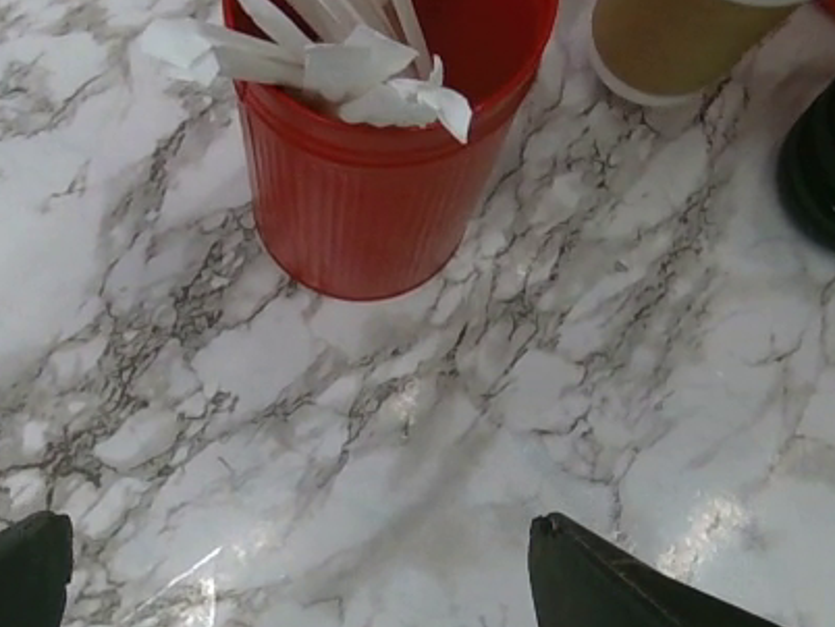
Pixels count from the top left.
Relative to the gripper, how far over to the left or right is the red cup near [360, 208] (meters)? I'd say 0.017 meters to the right.
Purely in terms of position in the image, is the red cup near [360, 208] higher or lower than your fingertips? The red cup near [360, 208] is higher in the image.
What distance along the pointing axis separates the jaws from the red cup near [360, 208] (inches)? Roughly 6.5 inches ahead of the tips.
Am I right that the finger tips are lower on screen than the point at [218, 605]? No.
